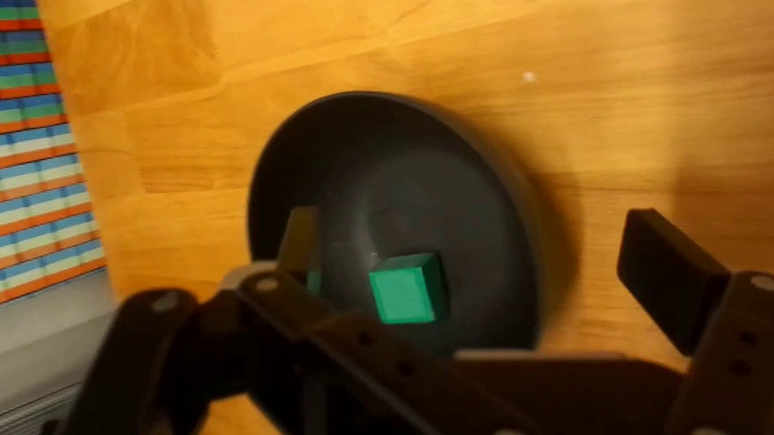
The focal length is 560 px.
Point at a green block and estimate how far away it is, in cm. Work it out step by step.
Pixel: (405, 276)
Opposite edges: (374, 298), (444, 282)
Size in pixels = sqrt((444 - 374)**2 + (298 - 282)**2) = 72 px
Actual size ~ 4.1 cm
Distance from the camera = focal length * actual size / size in pixels = 560 * 4.1 / 72 = 31.9 cm
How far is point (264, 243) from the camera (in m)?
0.330
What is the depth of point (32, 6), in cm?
70.3
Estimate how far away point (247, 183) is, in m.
0.411
